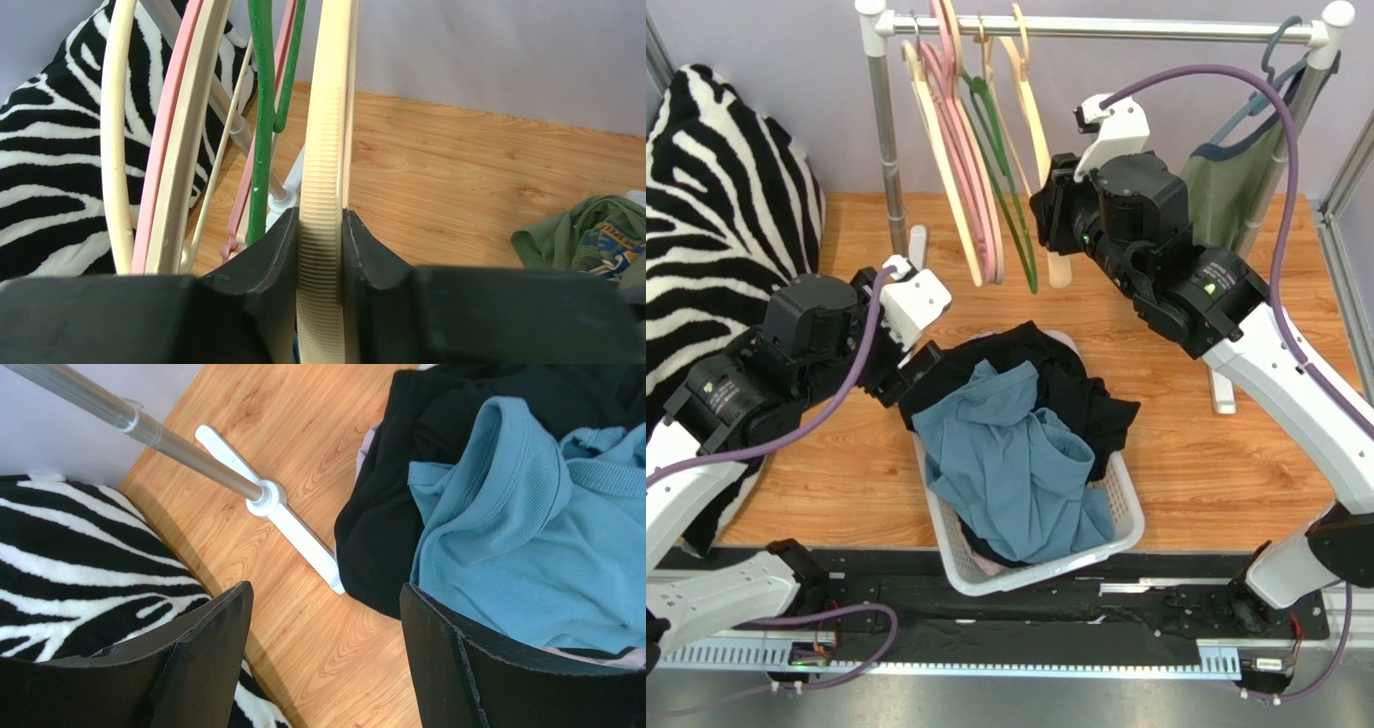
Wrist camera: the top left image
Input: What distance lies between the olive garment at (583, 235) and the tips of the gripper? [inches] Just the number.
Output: 16.6
